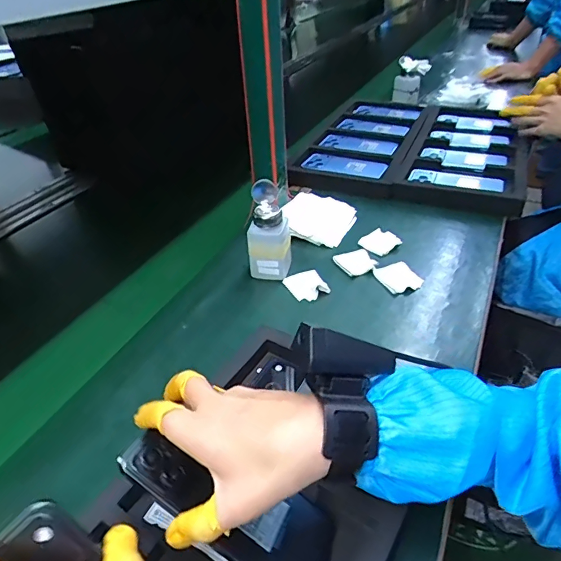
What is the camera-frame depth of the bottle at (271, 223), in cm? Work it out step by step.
Opposite edges: (266, 179), (270, 280)
Actual size across the line of sight ≈ 14.2 cm
Size in the image = √((270 − 266)² + (280 − 179)²) = 101 px
Focal length ≈ 440 px
Distance = focal length × actual size ÷ size in the image = 440 × 14.2 ÷ 101 = 61.9 cm
